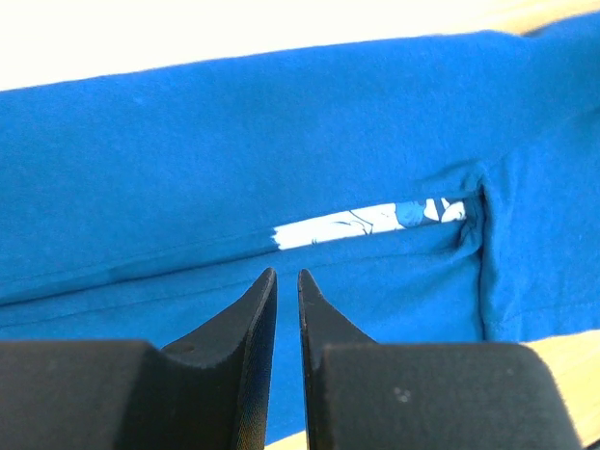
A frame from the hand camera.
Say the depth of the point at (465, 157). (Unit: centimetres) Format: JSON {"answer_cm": 21.8}
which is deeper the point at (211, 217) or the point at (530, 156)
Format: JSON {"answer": "point at (530, 156)"}
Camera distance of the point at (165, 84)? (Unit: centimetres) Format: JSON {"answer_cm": 17.1}
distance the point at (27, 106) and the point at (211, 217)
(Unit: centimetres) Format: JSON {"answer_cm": 9.0}
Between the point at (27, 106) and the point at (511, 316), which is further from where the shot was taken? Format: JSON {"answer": "point at (511, 316)"}
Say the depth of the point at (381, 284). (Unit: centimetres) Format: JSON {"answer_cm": 22.6}
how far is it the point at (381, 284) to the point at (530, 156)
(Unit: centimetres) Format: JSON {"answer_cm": 12.2}
